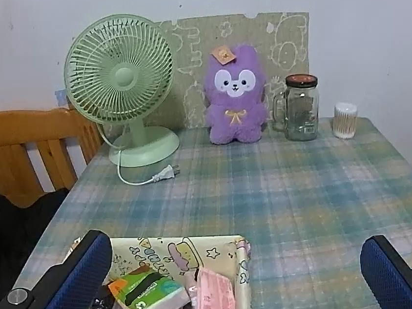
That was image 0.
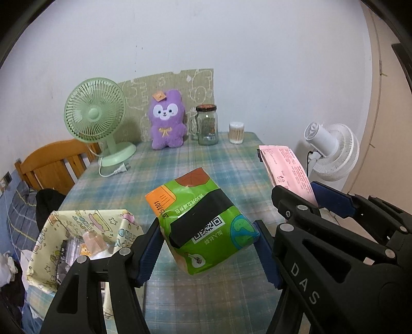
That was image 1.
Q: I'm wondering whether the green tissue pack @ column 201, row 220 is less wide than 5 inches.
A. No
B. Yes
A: B
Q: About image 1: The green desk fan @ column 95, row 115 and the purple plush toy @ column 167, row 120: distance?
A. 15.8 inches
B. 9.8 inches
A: B
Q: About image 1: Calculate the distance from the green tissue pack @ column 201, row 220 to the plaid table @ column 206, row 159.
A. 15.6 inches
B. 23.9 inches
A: A
